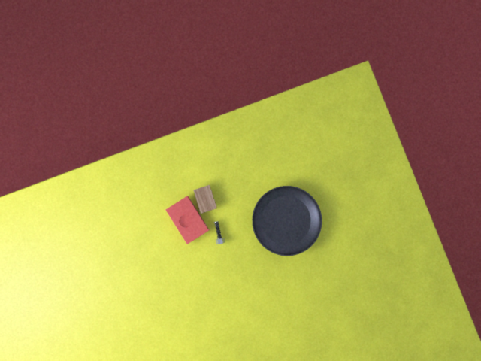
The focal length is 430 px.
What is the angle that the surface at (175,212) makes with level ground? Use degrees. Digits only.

0

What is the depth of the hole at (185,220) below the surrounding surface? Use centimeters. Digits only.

0.3

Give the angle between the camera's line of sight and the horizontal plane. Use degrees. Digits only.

86

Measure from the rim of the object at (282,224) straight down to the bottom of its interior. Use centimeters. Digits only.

1.4

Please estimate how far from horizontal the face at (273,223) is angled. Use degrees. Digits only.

0

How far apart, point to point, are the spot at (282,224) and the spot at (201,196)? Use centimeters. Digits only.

16.7

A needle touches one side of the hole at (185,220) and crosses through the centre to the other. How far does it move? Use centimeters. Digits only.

2.5

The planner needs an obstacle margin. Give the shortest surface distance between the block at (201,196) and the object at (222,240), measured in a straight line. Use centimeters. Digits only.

2.4

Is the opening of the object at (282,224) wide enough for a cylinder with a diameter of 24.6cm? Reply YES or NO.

NO

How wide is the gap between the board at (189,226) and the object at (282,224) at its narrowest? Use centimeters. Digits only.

8.4

